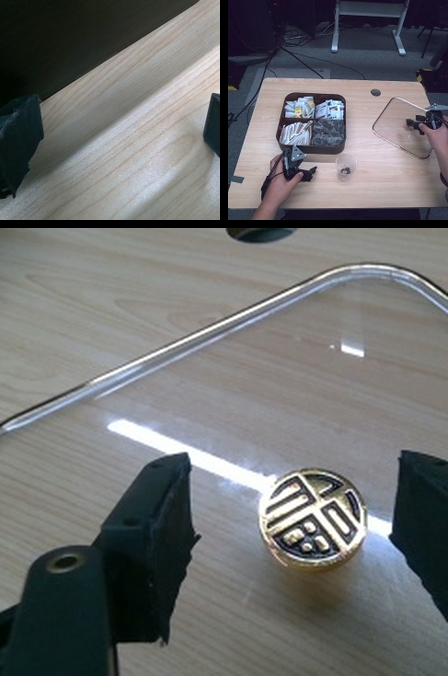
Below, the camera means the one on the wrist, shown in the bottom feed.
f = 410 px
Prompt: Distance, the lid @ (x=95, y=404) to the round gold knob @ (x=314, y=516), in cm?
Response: 13

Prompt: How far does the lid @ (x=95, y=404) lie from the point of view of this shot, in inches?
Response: 8

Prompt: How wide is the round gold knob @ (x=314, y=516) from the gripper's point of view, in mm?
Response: 32

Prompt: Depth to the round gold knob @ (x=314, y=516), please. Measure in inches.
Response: 5

